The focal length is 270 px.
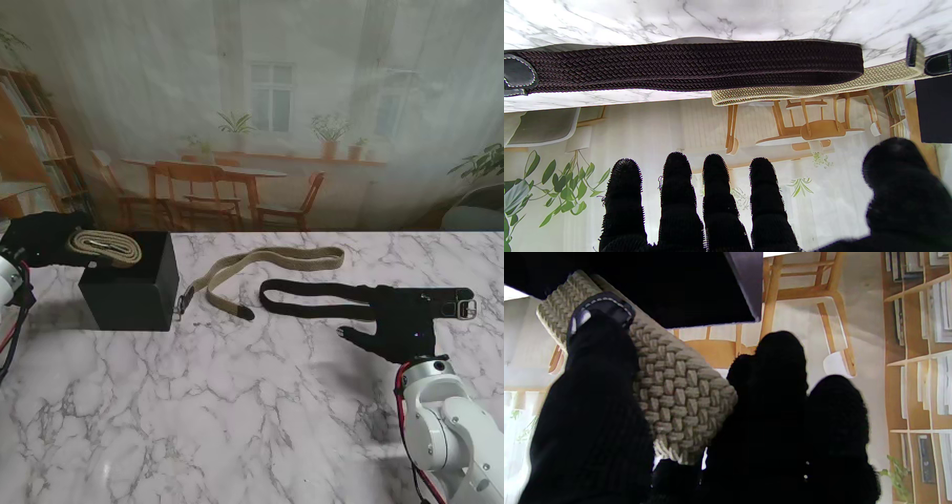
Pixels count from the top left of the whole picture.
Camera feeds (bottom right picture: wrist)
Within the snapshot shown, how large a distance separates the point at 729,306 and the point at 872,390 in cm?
35.0

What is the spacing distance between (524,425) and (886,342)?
0.706 metres

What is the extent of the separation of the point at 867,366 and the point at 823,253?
0.724ft

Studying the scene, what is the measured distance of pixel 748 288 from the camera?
0.548 ft

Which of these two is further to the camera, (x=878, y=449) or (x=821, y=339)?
(x=821, y=339)

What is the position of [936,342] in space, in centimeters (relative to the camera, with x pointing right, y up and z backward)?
(34.1, 5.8, -47.1)

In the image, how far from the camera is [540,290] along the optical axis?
0.179 metres

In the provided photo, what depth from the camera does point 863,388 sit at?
47.1 centimetres

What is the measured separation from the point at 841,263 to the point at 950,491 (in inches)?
16.12

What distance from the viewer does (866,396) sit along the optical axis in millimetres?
468

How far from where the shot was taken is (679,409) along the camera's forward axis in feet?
0.366

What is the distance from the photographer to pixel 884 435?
452 millimetres

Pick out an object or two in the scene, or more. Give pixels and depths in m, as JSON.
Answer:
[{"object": "roll", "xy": [676, 387], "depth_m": 0.114}]

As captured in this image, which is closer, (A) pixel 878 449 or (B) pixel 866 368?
(A) pixel 878 449

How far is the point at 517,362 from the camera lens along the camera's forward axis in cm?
57.4

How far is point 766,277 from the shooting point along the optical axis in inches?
20.45

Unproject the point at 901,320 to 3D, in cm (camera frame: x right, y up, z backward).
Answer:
(29.2, 9.6, -48.4)
